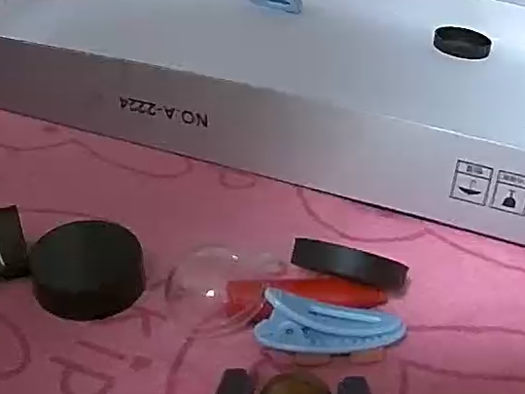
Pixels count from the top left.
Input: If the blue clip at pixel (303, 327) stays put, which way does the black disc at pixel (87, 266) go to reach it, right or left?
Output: Right
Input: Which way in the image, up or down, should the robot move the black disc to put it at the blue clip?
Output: Down
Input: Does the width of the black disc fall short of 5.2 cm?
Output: Yes
